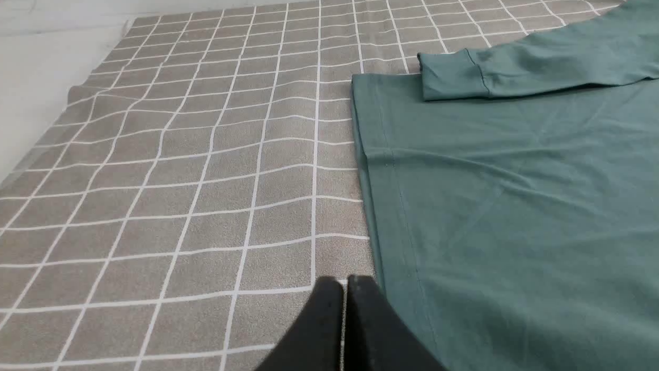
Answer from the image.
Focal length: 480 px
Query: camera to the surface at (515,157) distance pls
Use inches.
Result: 14.1 inches
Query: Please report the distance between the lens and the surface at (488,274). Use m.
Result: 0.277 metres
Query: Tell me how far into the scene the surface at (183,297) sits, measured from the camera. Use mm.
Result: 293 millimetres
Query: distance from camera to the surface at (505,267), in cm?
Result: 27.9 centimetres
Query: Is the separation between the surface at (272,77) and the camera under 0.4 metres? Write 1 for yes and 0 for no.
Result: 0
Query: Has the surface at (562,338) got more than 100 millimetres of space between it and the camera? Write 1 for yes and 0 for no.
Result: 1
